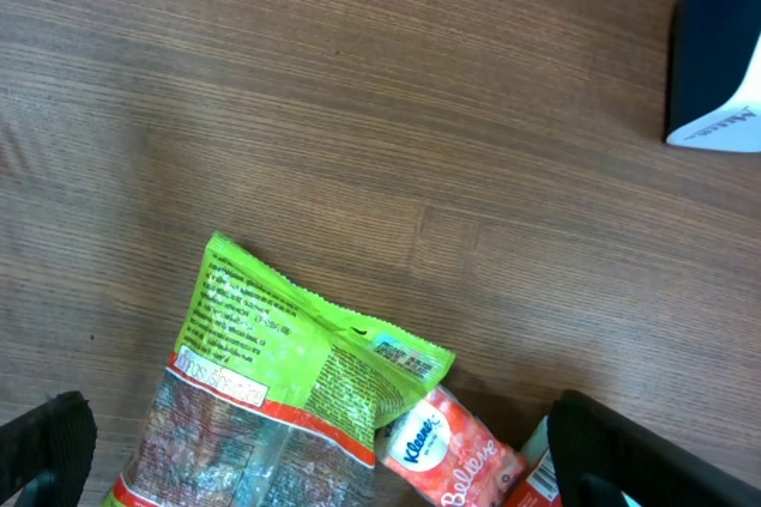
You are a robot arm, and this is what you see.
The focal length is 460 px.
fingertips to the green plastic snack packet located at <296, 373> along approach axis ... 10.3 centimetres
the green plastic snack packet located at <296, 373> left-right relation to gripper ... Left
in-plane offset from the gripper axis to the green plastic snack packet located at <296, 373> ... Left 1.3 centimetres / down 7.8 centimetres
